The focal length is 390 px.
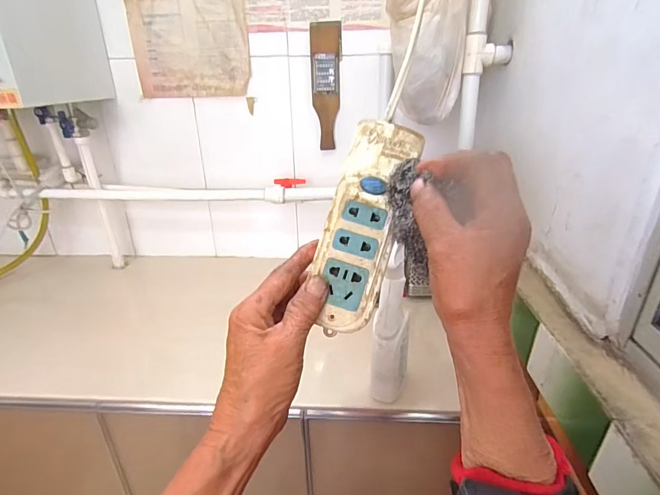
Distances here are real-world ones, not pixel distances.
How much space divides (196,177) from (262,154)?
197 mm

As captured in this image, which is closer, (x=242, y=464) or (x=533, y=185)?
(x=242, y=464)

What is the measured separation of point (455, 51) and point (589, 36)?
0.268 meters

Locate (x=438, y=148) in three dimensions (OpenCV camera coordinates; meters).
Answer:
(0.279, -0.256, 0.997)

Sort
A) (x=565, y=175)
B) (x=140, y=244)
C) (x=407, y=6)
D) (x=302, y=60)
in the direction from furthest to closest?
(x=140, y=244) → (x=302, y=60) → (x=407, y=6) → (x=565, y=175)

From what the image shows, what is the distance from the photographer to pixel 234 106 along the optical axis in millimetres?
993

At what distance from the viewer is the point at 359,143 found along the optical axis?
0.300 meters

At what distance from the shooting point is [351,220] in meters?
0.293

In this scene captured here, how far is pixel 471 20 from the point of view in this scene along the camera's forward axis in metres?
0.716

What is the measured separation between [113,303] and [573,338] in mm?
1252

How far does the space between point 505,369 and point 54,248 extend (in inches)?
52.20

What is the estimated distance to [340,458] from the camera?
1176 millimetres

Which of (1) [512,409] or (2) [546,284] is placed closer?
(1) [512,409]

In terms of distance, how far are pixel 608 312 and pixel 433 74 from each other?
0.489m

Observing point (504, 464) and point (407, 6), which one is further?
point (407, 6)

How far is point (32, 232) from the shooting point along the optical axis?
3.513ft

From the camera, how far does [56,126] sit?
944 millimetres

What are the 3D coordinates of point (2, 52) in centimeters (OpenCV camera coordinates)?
(-57.3, -34.2, 68.5)

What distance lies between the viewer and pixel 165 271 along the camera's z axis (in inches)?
51.10

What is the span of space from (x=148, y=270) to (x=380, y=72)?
37.19 inches

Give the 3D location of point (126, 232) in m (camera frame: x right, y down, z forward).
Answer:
(-0.597, -0.045, 1.135)

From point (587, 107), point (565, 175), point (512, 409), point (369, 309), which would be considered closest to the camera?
point (512, 409)

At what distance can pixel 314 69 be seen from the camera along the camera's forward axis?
3.034 ft
